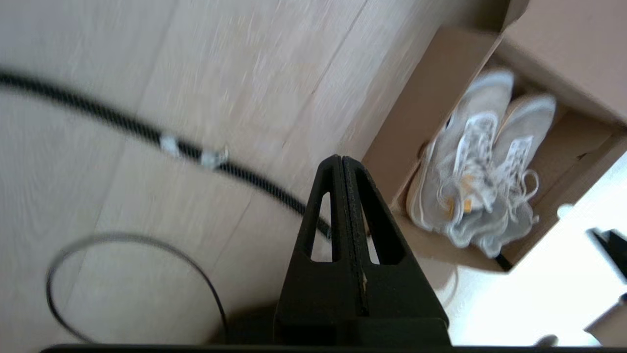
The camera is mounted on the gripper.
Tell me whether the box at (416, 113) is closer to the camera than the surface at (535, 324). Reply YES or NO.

YES

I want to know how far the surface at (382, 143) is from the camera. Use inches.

19.7 in

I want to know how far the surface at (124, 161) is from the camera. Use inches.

18.4 in

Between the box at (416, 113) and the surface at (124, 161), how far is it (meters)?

0.424 m

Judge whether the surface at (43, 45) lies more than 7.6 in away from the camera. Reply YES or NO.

YES

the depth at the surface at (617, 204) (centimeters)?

78.3 cm

